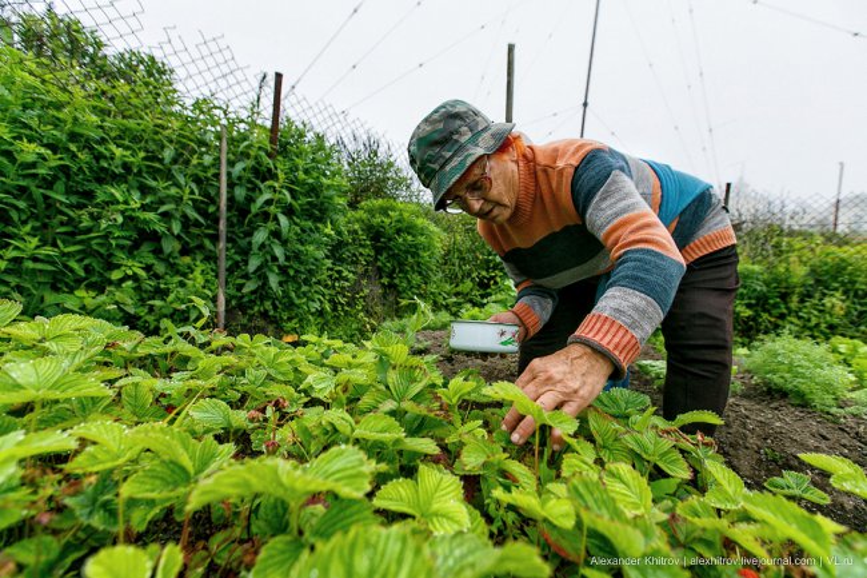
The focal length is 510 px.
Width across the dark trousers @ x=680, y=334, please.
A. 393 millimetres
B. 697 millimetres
A. 393 millimetres
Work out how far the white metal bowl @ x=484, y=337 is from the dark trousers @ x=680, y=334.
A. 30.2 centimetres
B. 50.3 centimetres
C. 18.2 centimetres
B. 50.3 centimetres
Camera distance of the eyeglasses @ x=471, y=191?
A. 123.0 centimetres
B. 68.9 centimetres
A. 123.0 centimetres
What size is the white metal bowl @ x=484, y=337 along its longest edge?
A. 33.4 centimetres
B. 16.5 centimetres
B. 16.5 centimetres
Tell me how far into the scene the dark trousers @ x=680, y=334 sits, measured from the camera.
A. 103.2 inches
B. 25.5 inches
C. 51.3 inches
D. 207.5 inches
C. 51.3 inches
